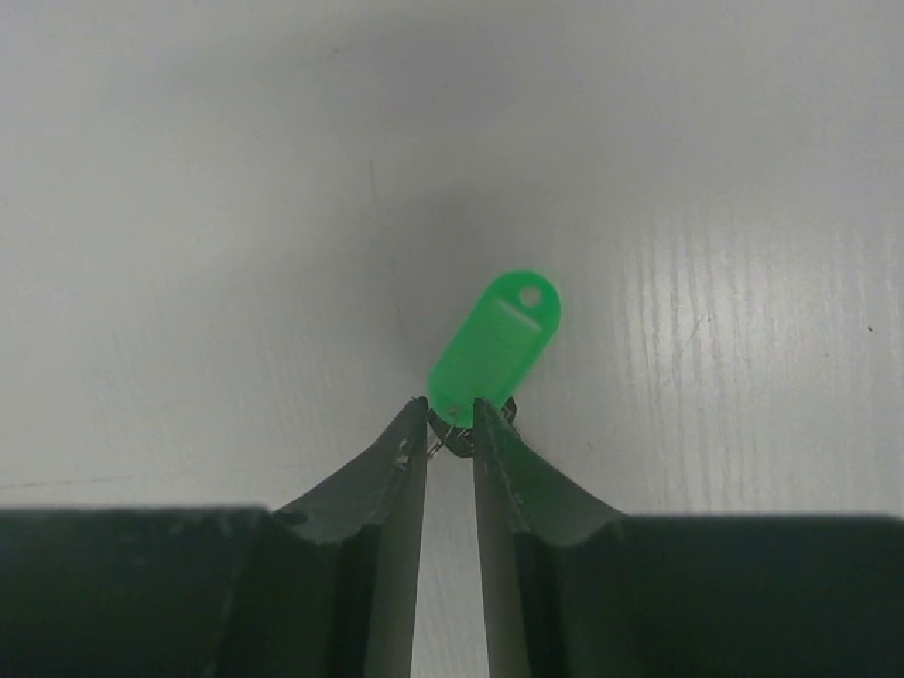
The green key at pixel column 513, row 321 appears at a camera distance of 0.15 m.
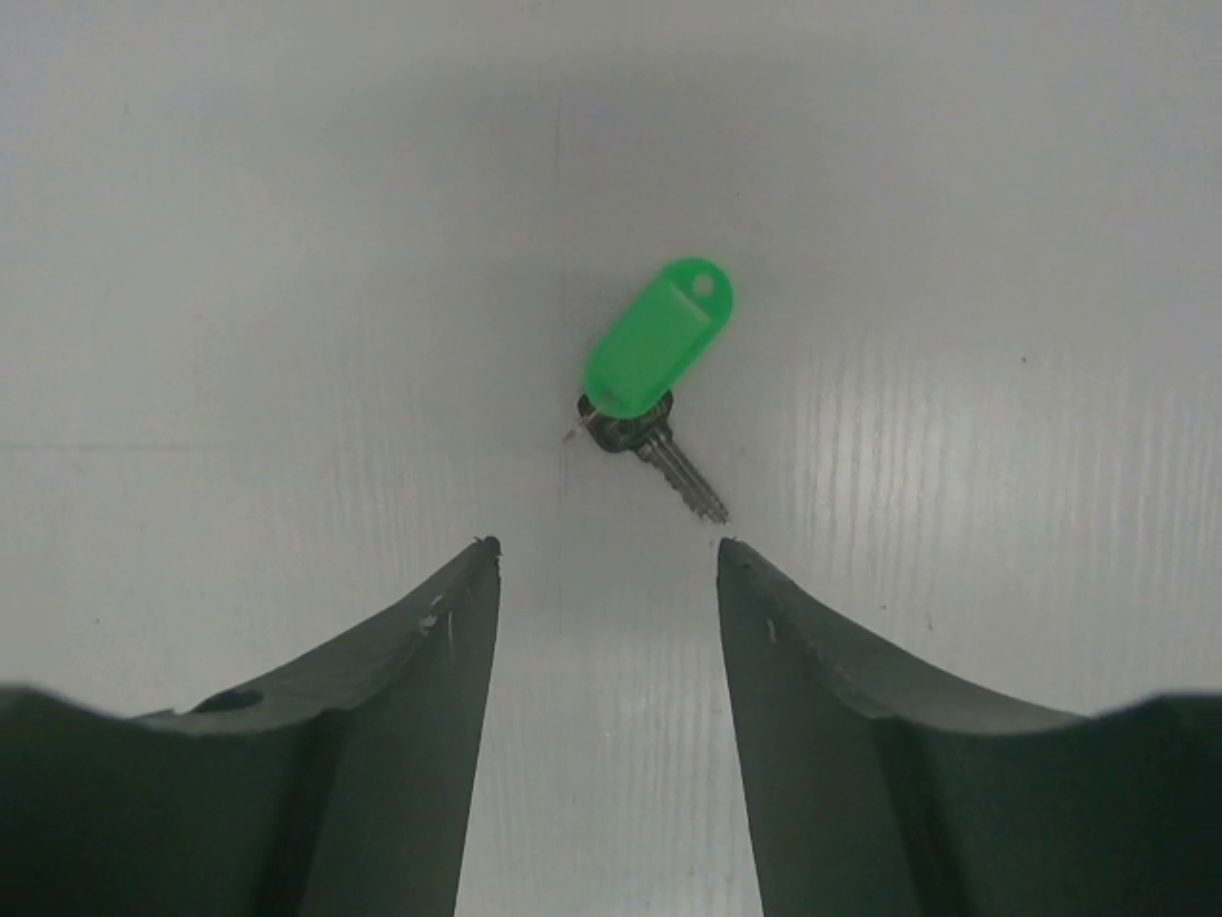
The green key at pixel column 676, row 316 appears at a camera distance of 0.20 m.
